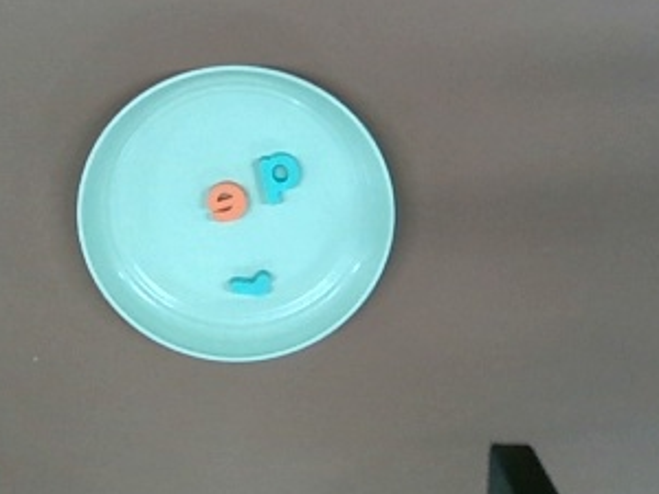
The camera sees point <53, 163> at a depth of 53.6 cm.
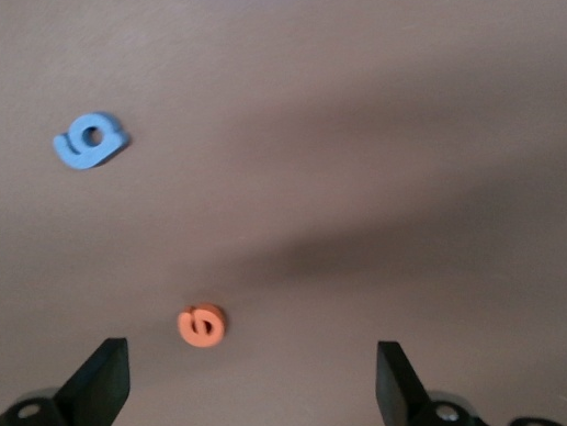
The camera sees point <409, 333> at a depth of 26.1 cm.
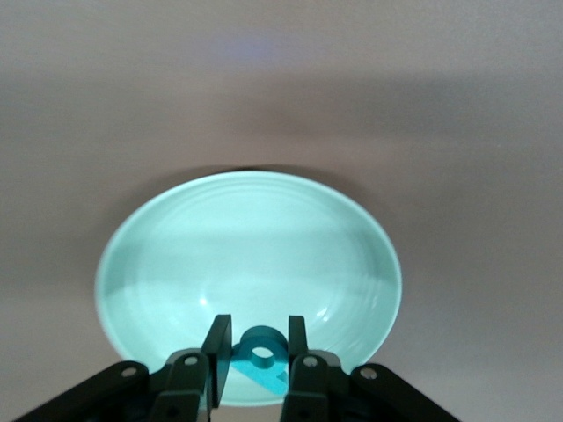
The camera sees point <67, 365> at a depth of 27.3 cm.
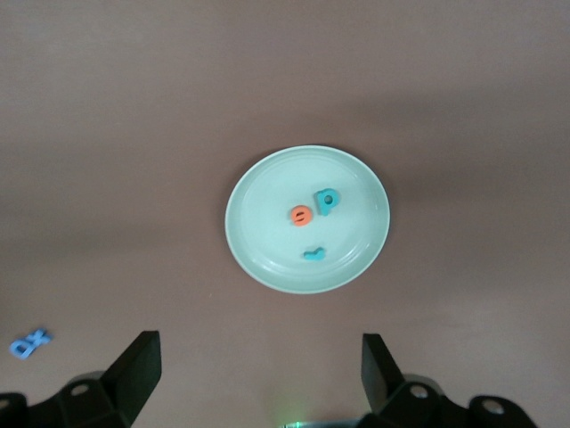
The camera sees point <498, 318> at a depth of 51.9 cm.
